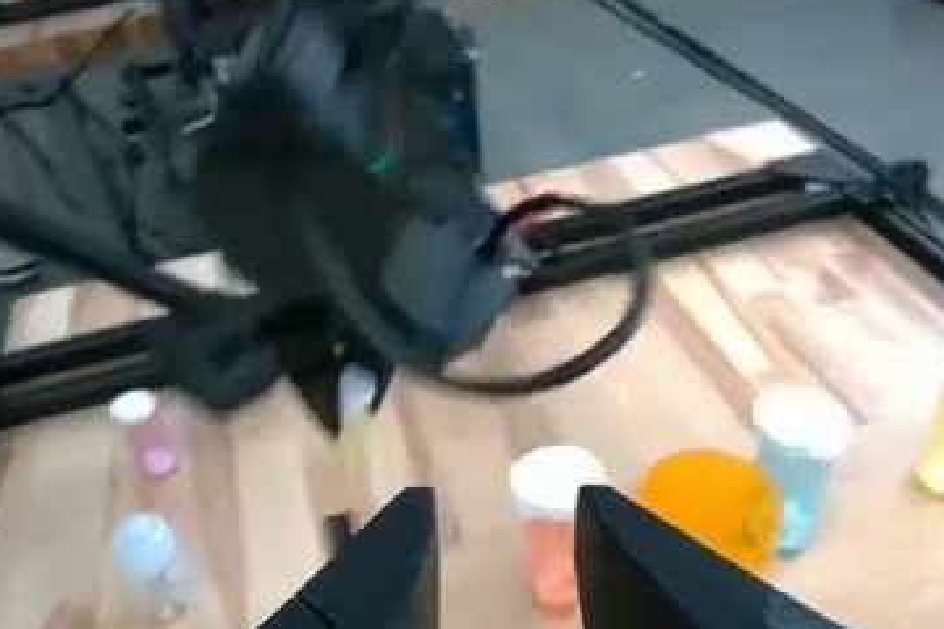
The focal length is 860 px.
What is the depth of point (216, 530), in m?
0.544
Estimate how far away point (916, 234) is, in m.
0.669
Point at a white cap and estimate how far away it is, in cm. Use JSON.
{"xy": [557, 470], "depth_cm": 26.9}
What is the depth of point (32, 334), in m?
0.731
